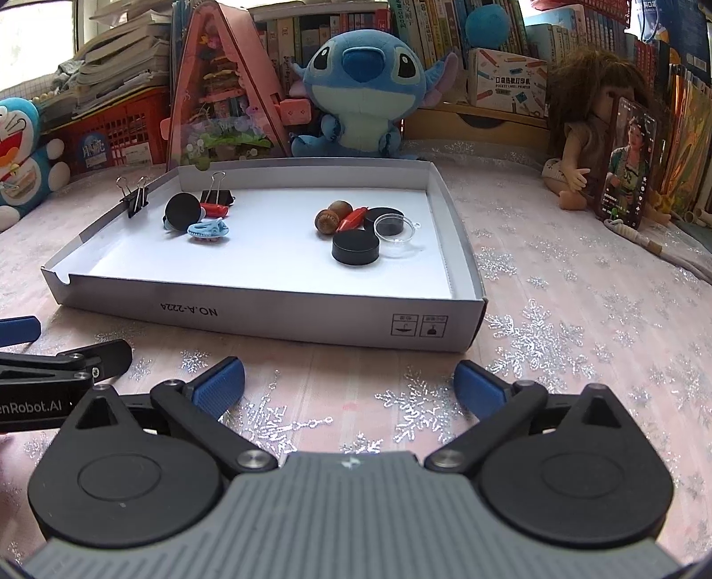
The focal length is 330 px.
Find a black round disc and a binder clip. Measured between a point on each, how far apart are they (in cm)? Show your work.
Black round disc: at (354, 246), depth ≈ 22.4 cm
Binder clip: at (216, 200), depth ≈ 29.7 cm
Gap across the image ≈ 14.5 cm
Depth gap = 29.7 − 22.4 = 7.3 cm
Distance = √(gap across the image² + depth gap²) = √(14.5² + 7.3²) = 16.2 cm
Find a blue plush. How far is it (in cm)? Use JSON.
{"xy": [364, 77], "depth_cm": 31.2}
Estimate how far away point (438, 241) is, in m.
0.25
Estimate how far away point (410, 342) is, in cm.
16.1
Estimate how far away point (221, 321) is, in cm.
16.5
